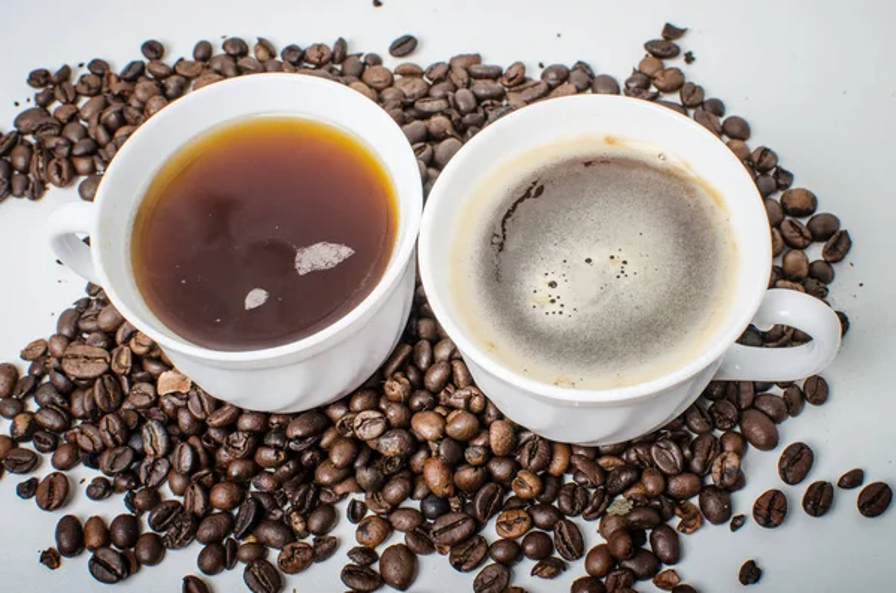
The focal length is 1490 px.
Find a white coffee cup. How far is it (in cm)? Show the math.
Location: (705, 362)
Edges: (442, 171), (810, 374)
Apparent size = √((810 - 442)² + (374 - 171)²) = 420 px
True size ≈ 10.3 cm
Distance = focal length × true size / apparent size = 1490 × 10.3 / 420 = 36.5 cm
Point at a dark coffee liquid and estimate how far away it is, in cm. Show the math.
Location: (263, 233)
Edges: (138, 284), (389, 179)
Apparent size = √((389 - 138)² + (284 - 179)²) = 272 px
True size ≈ 7.0 cm
Distance = focal length × true size / apparent size = 1490 × 7.0 / 272 = 38.3 cm
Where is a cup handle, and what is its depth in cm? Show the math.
Location: (786, 357)
Edges: (722, 380), (834, 312)
Apparent size = √((834 - 722)² + (380 - 312)²) = 131 px
True size ≈ 3.2 cm
Distance = focal length × true size / apparent size = 1490 × 3.2 / 131 = 36.4 cm
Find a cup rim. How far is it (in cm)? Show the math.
Location: (571, 393)
Edges: (427, 199), (744, 327)
Apparent size = √((744 - 427)² + (327 - 199)²) = 342 px
True size ≈ 7.9 cm
Distance = focal length × true size / apparent size = 1490 × 7.9 / 342 = 34.4 cm
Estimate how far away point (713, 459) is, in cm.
40.0
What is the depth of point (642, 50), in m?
0.48
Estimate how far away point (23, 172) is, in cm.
46.7
